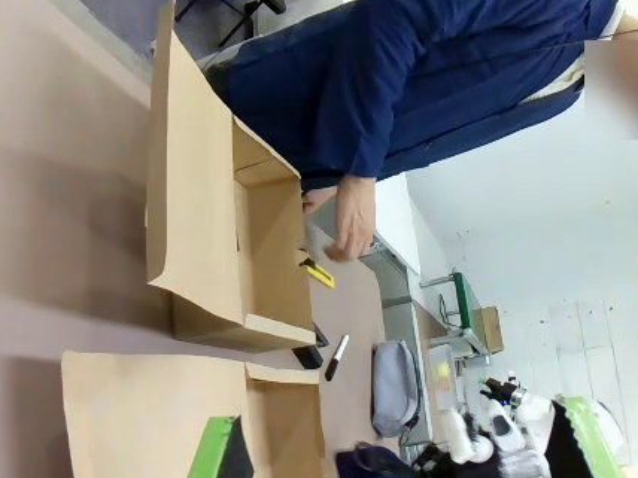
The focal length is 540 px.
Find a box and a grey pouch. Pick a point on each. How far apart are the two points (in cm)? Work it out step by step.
Box: at (225, 207), depth ≈ 51.7 cm
Grey pouch: at (397, 396), depth ≈ 113.7 cm
Difference in the image plane ≈ 37.5 cm
Depth difference = 113.7 - 51.7 = 62.0 cm
Distance = √(difference in the image plane² + depth difference²) = √(37.5² + 62.0²) = 72.5 cm
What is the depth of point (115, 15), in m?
1.532
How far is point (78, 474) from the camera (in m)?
0.296
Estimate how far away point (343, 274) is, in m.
1.101
